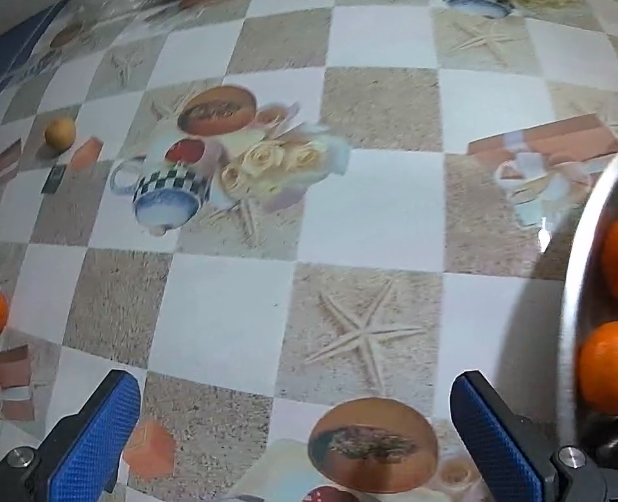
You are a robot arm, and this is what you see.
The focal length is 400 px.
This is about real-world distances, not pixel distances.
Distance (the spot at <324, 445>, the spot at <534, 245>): 13 cm
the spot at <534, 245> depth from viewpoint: 16 cm
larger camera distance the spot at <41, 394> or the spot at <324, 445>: the spot at <41, 394>
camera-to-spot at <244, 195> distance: 20 cm
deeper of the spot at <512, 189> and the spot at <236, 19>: the spot at <236, 19>
